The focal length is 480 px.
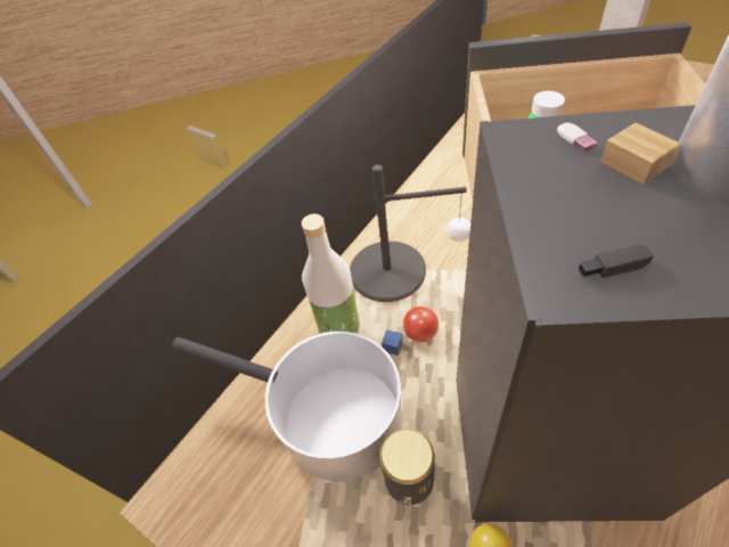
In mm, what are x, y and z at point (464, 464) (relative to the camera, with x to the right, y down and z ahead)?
(152, 291, 736)

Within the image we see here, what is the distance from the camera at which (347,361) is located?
0.838m

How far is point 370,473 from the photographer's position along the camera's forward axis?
2.433ft

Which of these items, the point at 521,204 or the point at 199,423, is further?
the point at 199,423

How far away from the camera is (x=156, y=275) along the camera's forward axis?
0.867 m

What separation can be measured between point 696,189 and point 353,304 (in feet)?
1.748

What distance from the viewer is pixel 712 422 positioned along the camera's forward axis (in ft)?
1.333

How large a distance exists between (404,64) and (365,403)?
3.111 feet

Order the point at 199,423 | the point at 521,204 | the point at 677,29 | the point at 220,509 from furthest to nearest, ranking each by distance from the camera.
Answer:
the point at 199,423
the point at 220,509
the point at 677,29
the point at 521,204

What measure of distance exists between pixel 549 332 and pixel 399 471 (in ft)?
1.325

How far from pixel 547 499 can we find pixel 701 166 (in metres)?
0.432

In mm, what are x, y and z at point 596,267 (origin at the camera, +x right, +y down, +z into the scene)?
(149, -4, 310)

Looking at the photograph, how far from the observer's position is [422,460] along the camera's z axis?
63.8cm

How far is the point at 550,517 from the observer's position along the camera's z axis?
66.0 centimetres

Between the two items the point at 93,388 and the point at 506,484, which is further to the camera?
the point at 93,388

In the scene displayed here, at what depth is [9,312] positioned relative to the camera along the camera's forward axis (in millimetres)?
2147

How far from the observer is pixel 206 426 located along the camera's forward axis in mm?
821

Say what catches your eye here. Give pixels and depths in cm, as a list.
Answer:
- plug (617,261): 30.8 cm
- pot (325,400): 82.2 cm
- USB stick (576,137): 39.7 cm
- cube (392,342): 85.1 cm
